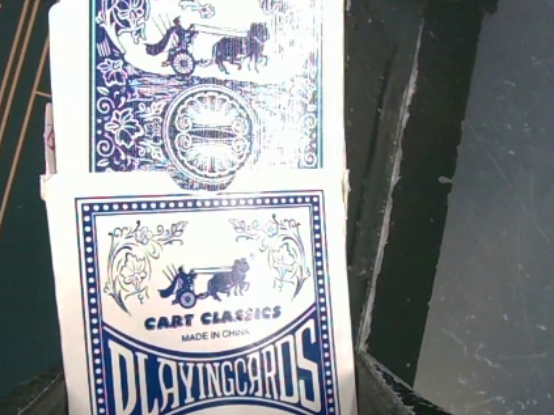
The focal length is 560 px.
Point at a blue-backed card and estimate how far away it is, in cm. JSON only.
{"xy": [197, 34], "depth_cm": 12.0}
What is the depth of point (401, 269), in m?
0.422
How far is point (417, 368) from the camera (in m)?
0.421
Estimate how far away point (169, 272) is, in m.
0.118
